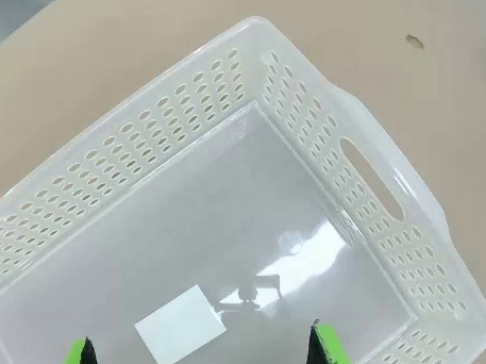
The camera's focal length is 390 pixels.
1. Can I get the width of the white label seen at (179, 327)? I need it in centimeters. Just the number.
3.5
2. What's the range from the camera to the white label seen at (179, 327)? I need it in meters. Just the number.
0.243
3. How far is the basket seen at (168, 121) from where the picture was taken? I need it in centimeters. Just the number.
22.1
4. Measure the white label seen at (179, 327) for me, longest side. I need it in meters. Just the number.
0.051
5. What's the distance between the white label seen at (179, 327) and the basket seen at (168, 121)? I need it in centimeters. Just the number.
12.9
